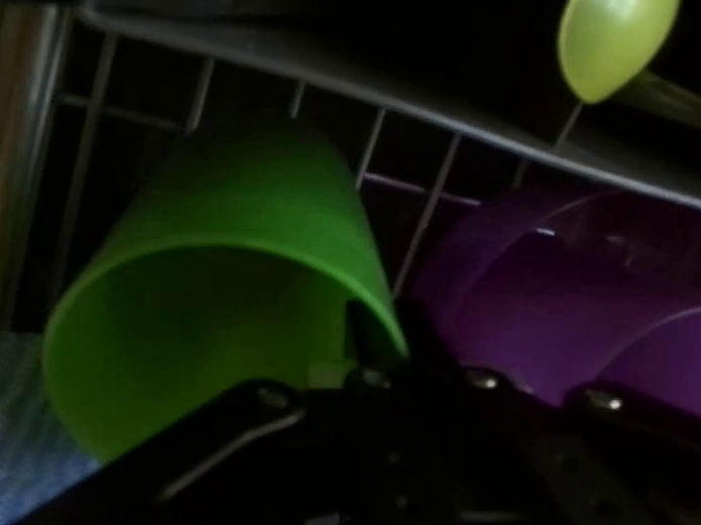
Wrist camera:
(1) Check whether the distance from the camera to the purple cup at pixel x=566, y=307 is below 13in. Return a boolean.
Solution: true
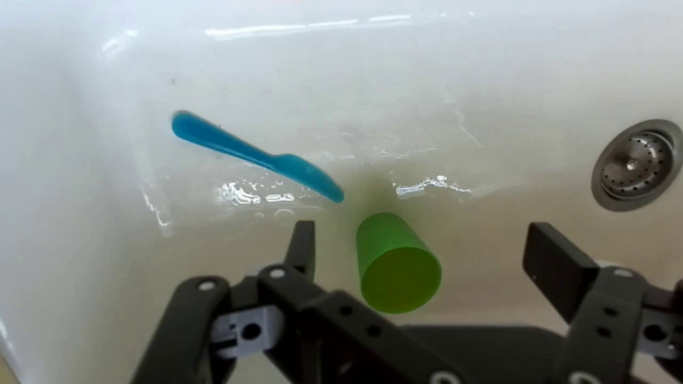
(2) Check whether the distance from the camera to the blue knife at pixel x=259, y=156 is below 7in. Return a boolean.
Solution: false
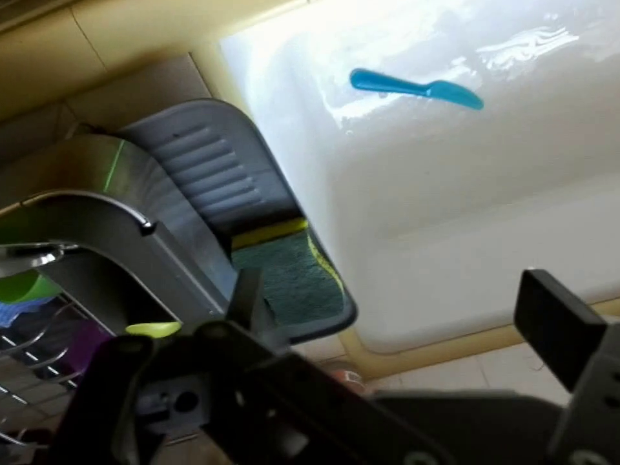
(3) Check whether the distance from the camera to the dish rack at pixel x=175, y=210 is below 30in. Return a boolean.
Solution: true
